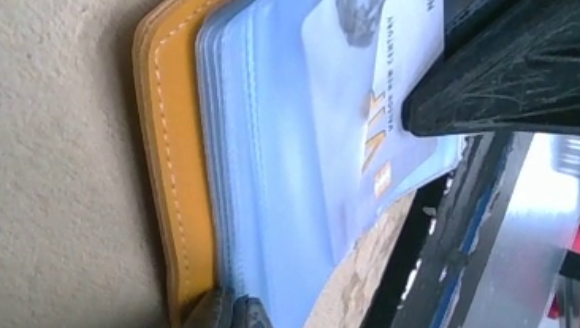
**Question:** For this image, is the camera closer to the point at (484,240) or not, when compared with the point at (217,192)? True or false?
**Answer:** False

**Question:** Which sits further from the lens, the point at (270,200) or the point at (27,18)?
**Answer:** The point at (270,200)

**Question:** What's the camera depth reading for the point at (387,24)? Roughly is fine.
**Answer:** 16 cm

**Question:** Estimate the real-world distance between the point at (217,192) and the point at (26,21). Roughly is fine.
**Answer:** 5 cm

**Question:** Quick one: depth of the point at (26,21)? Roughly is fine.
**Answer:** 9 cm

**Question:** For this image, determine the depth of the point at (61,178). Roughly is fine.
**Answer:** 11 cm

